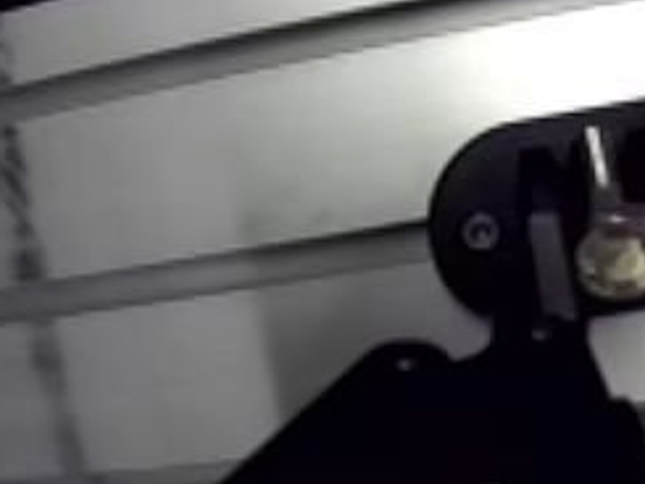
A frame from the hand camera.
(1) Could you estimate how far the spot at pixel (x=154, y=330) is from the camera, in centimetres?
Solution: Roughly 24.3 centimetres
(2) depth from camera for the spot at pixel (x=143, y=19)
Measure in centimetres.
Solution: Roughly 24.1 centimetres
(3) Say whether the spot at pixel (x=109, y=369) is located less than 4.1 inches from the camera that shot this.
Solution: No
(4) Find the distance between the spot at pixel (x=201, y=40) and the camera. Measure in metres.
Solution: Roughly 0.238 metres
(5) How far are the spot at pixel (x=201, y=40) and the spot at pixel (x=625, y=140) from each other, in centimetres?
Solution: Roughly 10.2 centimetres
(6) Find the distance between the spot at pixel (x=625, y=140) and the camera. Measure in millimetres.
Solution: Roughly 208 millimetres
